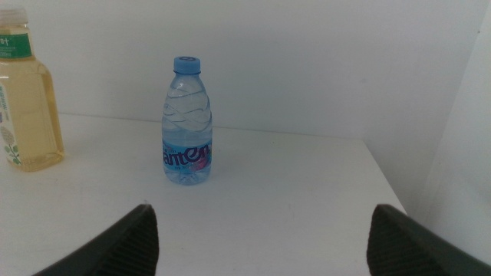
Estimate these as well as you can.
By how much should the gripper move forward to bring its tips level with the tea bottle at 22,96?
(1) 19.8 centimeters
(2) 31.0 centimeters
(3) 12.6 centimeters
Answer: 2
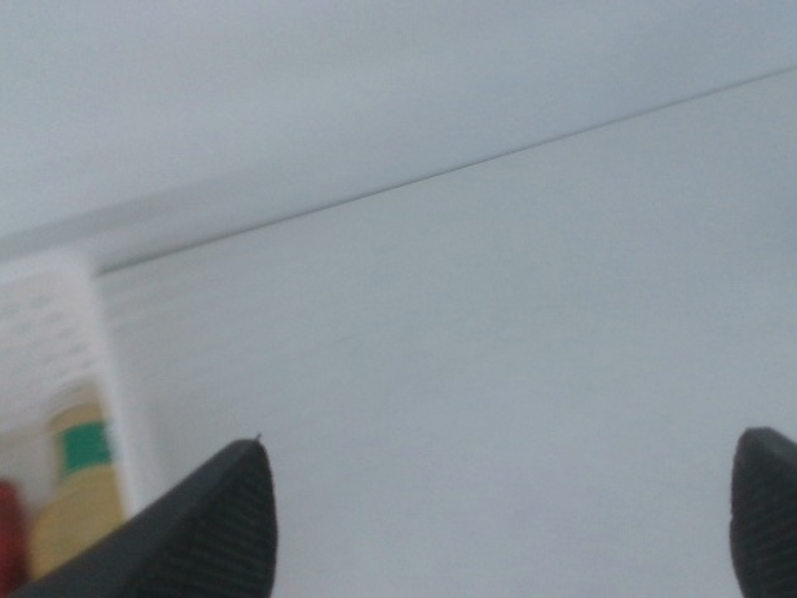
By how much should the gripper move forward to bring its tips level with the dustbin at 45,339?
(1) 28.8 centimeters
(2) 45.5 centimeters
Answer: 1
